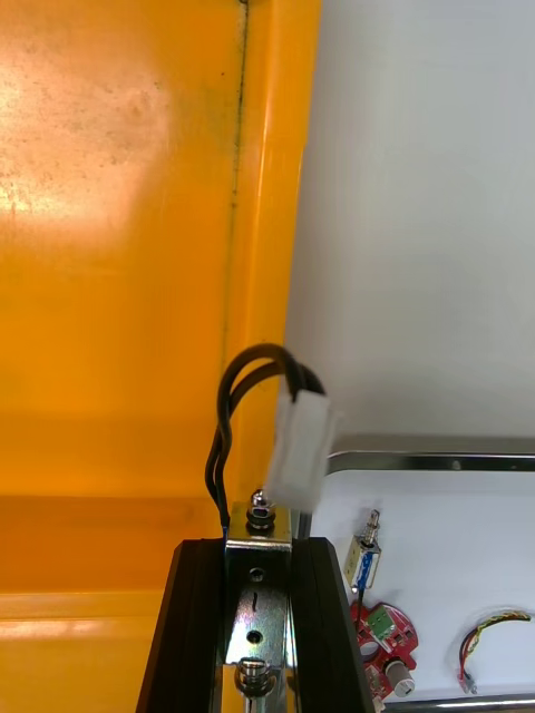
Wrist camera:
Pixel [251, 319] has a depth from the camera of 17.2 centimetres.
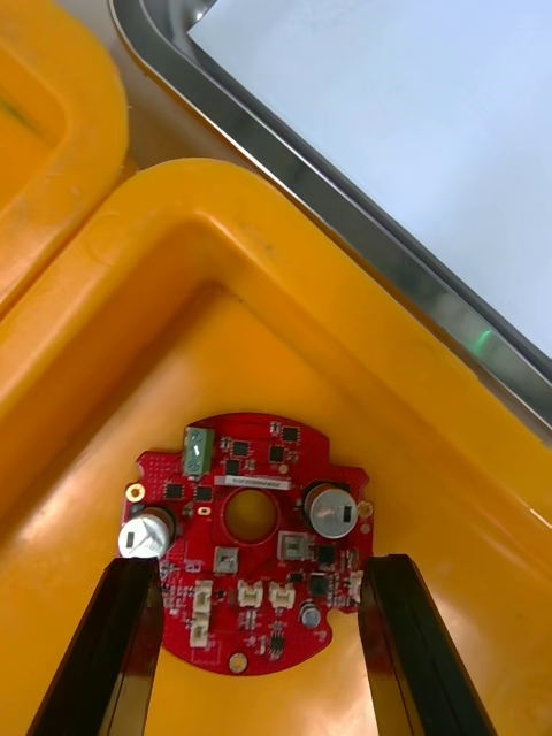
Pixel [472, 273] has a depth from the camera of 17.1 centimetres.
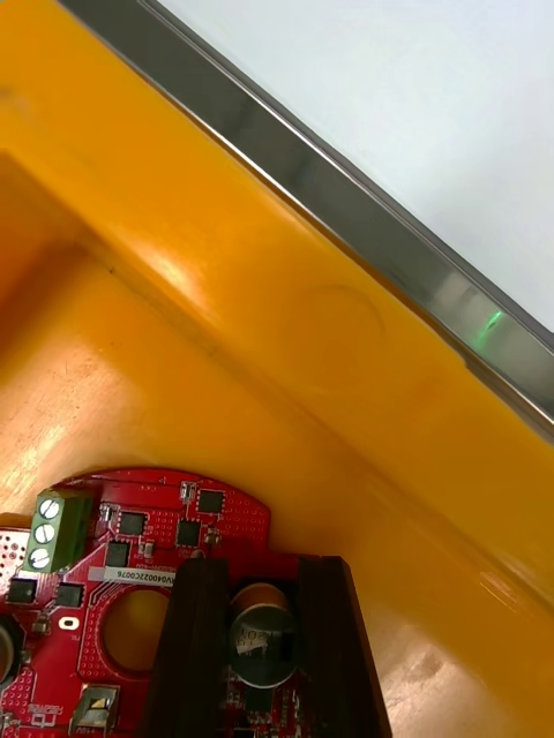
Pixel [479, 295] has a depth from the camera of 11.3 centimetres.
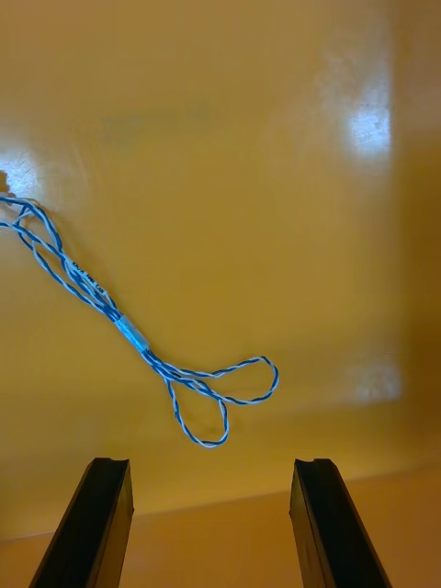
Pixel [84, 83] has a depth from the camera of 15.0 centimetres.
